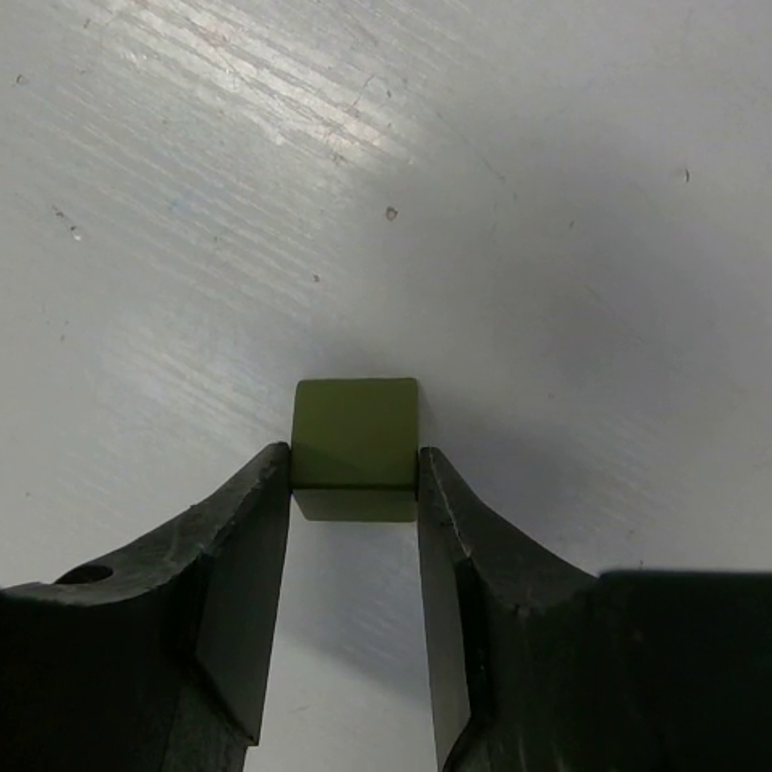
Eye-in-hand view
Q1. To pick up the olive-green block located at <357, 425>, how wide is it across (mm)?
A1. 28 millimetres

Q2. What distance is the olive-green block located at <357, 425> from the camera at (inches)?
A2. 5.8 inches

